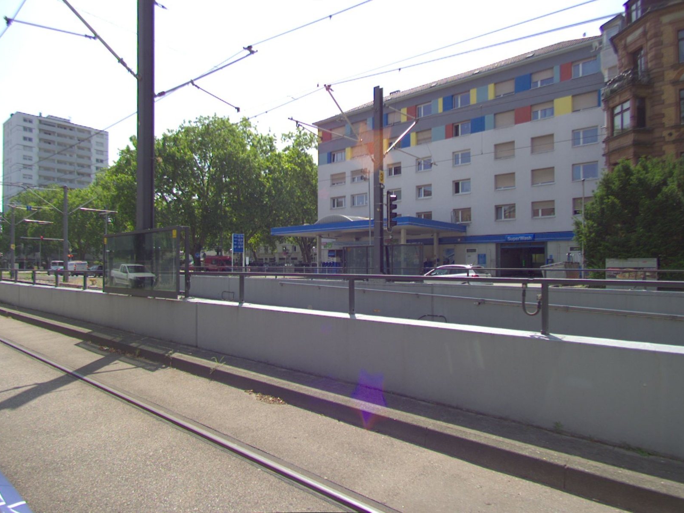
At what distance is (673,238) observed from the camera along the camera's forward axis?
2059cm

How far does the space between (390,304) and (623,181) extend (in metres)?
15.8

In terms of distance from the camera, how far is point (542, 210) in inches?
1506

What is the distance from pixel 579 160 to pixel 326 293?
99.9 ft

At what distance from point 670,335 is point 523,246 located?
3177 centimetres

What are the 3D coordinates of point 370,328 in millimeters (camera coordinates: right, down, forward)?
(864, 2146, 13130)

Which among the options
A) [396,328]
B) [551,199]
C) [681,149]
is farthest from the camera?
[551,199]

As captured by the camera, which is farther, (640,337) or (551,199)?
(551,199)

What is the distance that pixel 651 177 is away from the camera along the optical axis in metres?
21.0

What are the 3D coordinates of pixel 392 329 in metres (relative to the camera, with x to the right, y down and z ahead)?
(1.48, 2.09, 12.69)

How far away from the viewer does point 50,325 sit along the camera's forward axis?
364 inches

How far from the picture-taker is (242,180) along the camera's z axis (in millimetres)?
52855

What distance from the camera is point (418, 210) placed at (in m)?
45.5

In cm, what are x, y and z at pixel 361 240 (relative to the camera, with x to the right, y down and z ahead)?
(218, -186, 4997)

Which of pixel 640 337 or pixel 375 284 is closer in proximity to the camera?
pixel 640 337

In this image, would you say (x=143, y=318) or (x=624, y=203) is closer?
(x=143, y=318)

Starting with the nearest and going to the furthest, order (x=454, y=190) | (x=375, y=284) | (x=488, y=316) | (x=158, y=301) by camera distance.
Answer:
(x=158, y=301), (x=488, y=316), (x=375, y=284), (x=454, y=190)

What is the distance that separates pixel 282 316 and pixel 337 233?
27.4 m

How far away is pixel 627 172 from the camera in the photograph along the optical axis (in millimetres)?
22100

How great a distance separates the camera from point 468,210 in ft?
139

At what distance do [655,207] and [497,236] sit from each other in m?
19.8

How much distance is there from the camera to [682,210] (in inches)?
795

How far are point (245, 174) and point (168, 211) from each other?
37.3 feet
